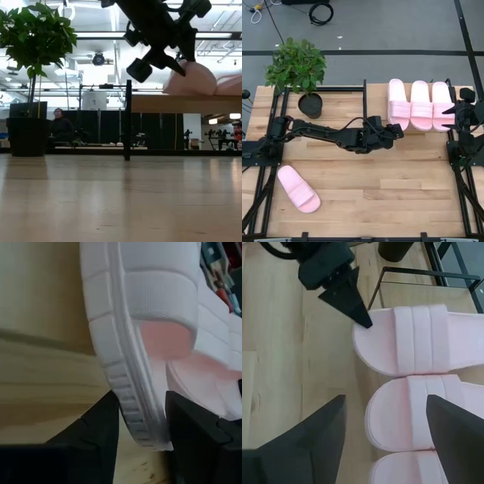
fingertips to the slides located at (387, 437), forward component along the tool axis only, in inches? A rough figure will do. 5 in
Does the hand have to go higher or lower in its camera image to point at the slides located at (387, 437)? down
